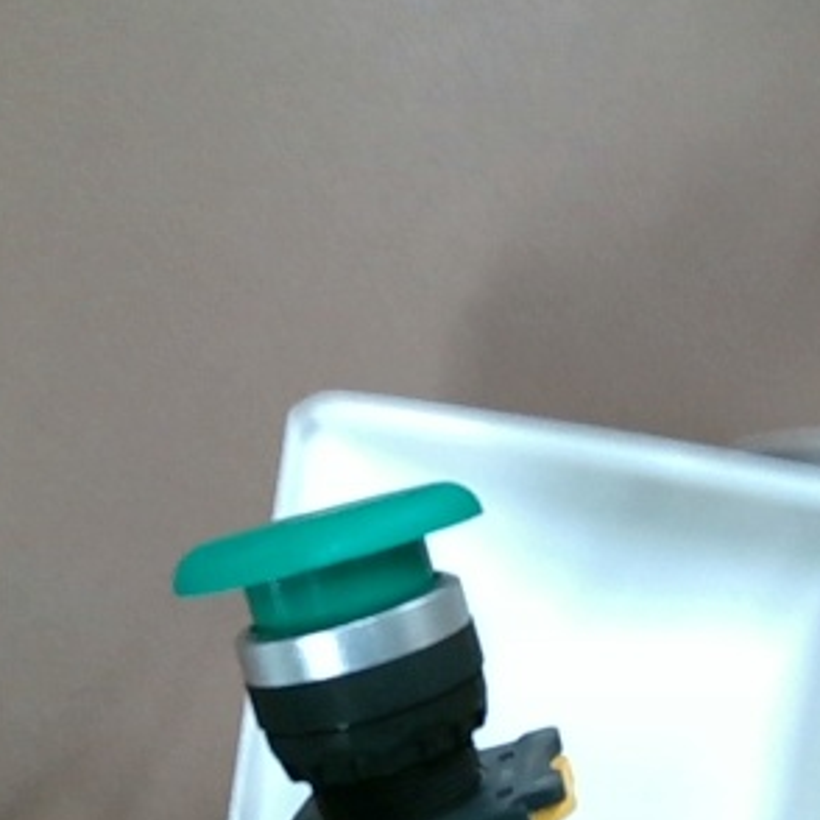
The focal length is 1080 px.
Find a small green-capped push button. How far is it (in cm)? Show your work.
Pixel: (313, 570)
Edge pixels: (318, 511), (345, 619)
Size in pixels = √((345 − 318)² + (619 − 511)²) = 111 px
Actual size ≈ 1.3 cm
Distance = focal length × actual size ÷ size in pixels = 1080 × 1.3 ÷ 111 = 12.6 cm
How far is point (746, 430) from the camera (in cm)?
34.3
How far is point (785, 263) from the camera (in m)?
0.34
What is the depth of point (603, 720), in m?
0.33
